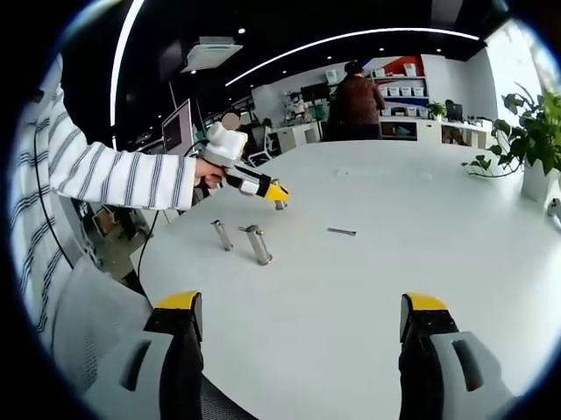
Question: how far the cotter pin at (342, 231) from point (337, 268)
A) 8.6 cm B) 12.4 cm C) 5.9 cm D) 4.1 cm
Answer: A) 8.6 cm

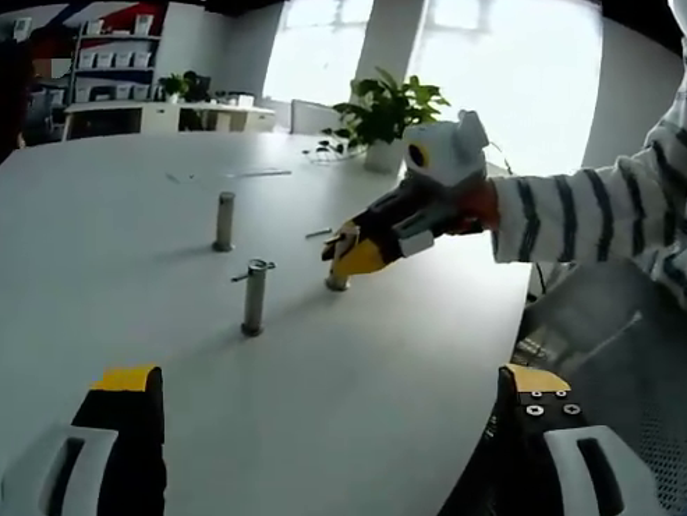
Question: how far point (448, 32) from the leafy potted plant at (385, 117)
A) 147.1 cm B) 219.5 cm
Answer: B) 219.5 cm

